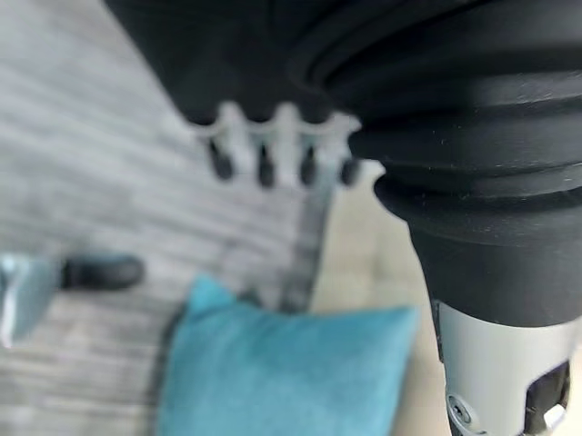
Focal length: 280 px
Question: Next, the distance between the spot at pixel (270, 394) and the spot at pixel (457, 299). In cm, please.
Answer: Approx. 29.1 cm

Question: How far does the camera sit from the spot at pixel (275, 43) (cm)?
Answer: Approx. 7.4 cm

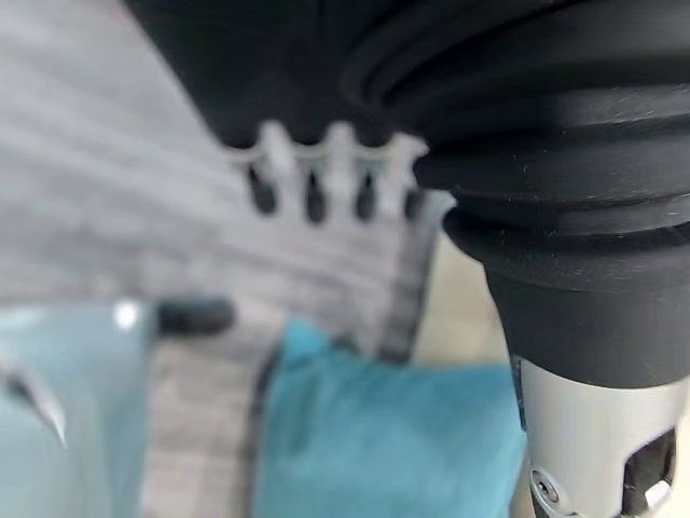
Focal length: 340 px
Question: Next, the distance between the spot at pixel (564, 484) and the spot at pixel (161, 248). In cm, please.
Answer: Approx. 59.9 cm

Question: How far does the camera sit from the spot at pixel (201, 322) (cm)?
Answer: Approx. 56.4 cm

